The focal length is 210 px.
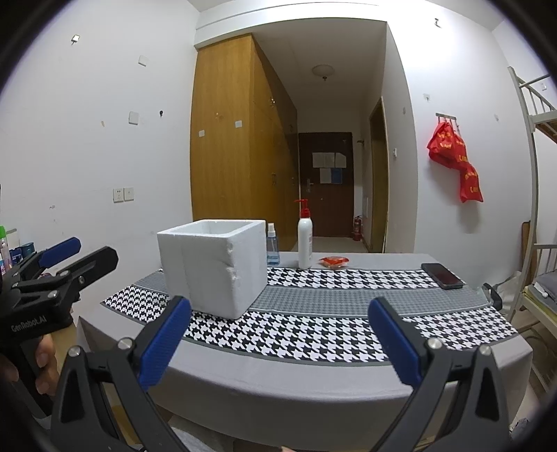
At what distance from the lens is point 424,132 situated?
1.146m

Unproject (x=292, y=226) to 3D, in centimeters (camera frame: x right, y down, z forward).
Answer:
(22.0, -15.6, 347.6)

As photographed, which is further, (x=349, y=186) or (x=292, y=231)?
(x=349, y=186)

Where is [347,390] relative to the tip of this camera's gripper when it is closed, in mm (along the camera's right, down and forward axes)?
(84, 156, 74)

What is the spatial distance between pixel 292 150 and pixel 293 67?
1448 millimetres

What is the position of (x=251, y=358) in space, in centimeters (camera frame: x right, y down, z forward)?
(-4.1, 18.0, 27.4)

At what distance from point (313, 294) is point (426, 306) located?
10.29 inches

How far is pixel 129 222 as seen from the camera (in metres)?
1.145

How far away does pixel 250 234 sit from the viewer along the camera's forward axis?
0.415 metres

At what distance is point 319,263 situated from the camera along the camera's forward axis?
66.8cm

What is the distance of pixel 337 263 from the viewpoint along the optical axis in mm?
600

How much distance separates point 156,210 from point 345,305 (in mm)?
1478

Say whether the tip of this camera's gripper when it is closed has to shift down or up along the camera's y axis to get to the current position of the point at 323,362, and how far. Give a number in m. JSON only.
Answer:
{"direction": "down", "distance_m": 0.143}

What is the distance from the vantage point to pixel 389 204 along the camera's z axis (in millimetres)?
2056

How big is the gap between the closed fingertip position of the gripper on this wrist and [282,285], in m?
0.400

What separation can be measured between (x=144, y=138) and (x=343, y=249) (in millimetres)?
3082

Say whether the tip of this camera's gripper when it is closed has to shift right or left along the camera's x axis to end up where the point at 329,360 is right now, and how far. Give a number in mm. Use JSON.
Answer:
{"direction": "right", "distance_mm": 71}

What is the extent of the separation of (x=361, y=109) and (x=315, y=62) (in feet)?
5.048

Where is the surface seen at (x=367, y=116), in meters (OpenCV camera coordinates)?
(1.381, -1.886, 2.757)

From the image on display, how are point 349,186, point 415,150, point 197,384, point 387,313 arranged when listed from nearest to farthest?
point 387,313 < point 197,384 < point 415,150 < point 349,186

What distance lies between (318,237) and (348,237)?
61.2 cm

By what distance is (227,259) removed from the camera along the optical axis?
347 mm

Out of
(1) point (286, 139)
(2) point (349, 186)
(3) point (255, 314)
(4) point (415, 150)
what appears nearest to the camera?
(3) point (255, 314)

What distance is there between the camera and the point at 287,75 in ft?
7.610

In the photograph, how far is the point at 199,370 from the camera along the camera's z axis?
243 mm

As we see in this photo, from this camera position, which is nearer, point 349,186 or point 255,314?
point 255,314
